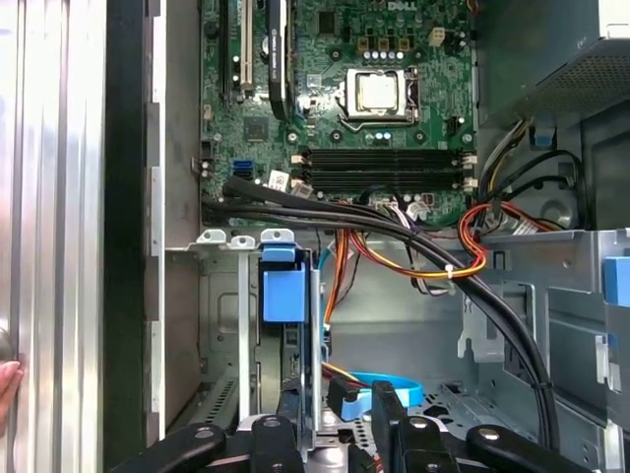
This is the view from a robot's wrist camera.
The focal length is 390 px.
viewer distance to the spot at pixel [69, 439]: 35.1 cm.
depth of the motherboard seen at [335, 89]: 34.8 cm.
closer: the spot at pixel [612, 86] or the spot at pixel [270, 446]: The spot at pixel [270, 446].
